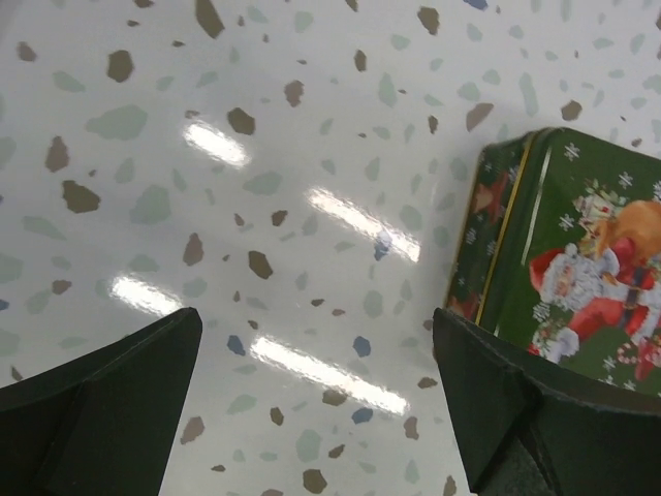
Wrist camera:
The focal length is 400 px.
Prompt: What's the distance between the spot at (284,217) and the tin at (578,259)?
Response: ~18.3 centimeters

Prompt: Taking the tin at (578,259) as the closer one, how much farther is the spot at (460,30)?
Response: ~4.2 centimeters

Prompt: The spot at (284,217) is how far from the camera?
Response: ~26.5 centimeters

